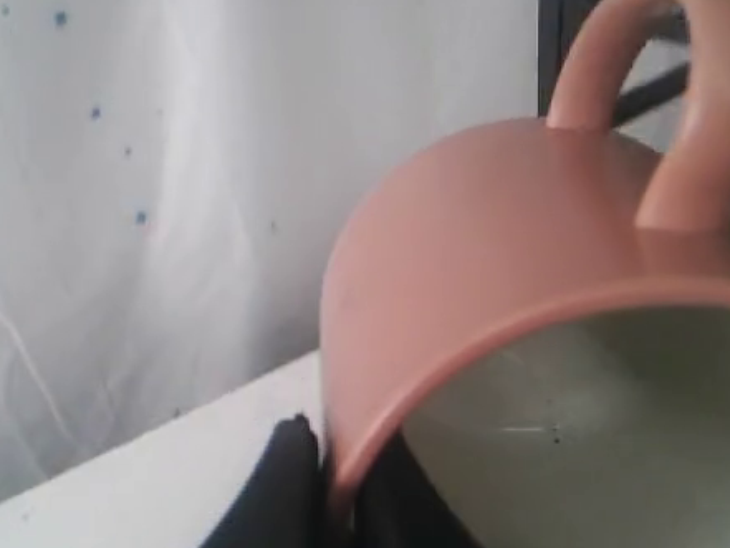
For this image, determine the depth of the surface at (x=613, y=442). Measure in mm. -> 158 mm
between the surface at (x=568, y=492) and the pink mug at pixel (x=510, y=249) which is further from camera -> The surface at (x=568, y=492)
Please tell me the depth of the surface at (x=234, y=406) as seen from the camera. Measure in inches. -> 28.6 in
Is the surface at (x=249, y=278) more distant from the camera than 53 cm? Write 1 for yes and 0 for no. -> 1
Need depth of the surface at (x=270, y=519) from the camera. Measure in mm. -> 87 mm
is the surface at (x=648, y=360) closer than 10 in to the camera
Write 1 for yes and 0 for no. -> 1
